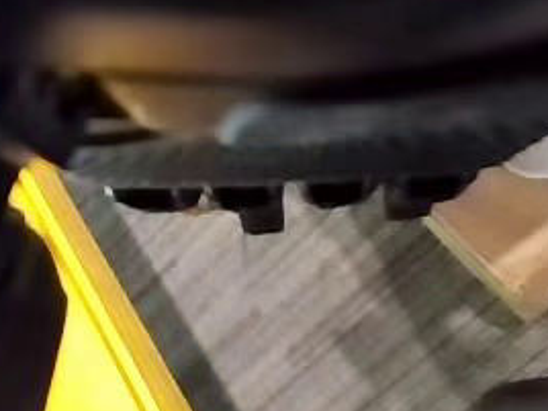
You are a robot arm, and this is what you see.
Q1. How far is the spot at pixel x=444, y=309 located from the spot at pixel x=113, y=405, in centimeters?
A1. About 36.0cm.

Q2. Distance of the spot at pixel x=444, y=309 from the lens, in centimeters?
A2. About 66.5cm.

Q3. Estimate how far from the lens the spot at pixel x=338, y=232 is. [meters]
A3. About 0.737m.

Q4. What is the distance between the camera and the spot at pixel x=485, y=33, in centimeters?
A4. About 5.7cm.

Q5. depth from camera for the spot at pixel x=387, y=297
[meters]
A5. About 0.691m.

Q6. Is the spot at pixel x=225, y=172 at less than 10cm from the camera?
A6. Yes.

